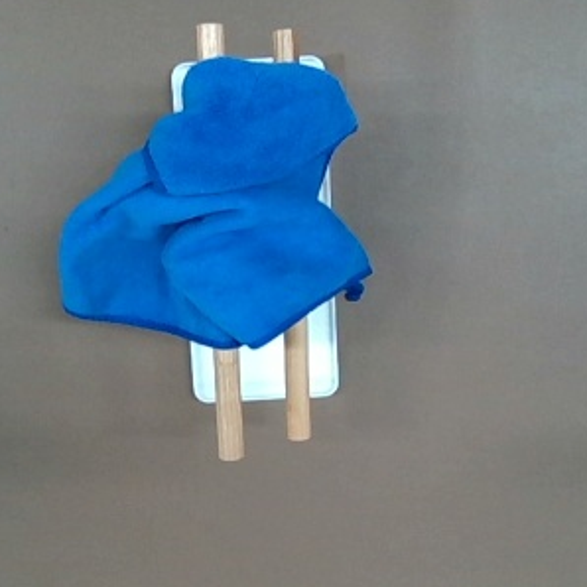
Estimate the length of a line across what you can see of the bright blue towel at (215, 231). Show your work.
Physical size ≈ 15.2 cm
Edge pixels: (215, 60), (215, 347)
Size in the image = 347 - 60 = 287 px
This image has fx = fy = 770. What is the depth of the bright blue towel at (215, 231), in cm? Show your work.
Distance = focal length · physical size / size in the image = 770 · 15.2 / 287 = 40.8 cm
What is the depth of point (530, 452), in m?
0.569
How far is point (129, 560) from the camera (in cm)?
58.4
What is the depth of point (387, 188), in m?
0.539
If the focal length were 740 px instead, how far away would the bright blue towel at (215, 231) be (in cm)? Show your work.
Distance = focal length · physical size / size in the image = 740 · 15.2 / 287 = 39.2 cm
